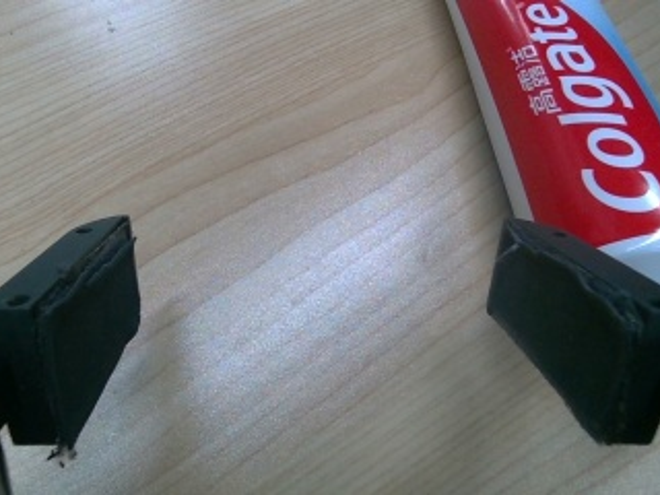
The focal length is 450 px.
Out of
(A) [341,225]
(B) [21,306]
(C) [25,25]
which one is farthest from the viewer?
(C) [25,25]

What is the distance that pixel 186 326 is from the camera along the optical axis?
0.12 m

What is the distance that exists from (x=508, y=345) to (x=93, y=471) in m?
0.11

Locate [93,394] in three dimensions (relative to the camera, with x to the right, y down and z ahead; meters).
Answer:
(-0.038, 0.024, 0.068)

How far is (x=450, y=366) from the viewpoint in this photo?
11.8 centimetres

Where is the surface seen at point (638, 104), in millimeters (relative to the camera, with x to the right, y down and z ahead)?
(71, -33, 110)

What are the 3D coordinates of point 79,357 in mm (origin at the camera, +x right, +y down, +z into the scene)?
(-37, 16, 63)

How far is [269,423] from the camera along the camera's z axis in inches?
4.22

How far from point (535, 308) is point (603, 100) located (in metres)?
0.07

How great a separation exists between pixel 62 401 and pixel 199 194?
0.268 ft

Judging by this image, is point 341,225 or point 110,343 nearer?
point 110,343

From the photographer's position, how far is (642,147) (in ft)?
0.34

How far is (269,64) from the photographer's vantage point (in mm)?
156

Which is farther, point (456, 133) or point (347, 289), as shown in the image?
point (456, 133)

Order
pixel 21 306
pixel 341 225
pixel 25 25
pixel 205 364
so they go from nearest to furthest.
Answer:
pixel 21 306 → pixel 205 364 → pixel 341 225 → pixel 25 25

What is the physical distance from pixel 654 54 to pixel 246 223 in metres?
0.16

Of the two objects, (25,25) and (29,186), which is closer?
(29,186)

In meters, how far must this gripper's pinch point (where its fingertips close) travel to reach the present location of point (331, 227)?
0.02

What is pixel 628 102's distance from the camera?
0.11m

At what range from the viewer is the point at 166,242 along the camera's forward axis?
0.407 ft

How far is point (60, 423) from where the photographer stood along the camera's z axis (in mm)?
59

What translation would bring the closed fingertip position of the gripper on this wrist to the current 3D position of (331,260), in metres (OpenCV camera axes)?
(0.006, 0.008, 0.019)

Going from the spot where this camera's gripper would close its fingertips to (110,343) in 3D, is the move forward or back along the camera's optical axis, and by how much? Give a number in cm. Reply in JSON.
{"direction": "back", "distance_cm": 3.4}

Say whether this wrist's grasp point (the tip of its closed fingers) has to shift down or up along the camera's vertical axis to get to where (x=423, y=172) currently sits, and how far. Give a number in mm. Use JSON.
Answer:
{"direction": "up", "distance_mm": 19}

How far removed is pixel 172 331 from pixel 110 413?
2.4 cm

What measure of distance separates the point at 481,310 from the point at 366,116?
71 millimetres

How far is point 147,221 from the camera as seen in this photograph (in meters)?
0.13
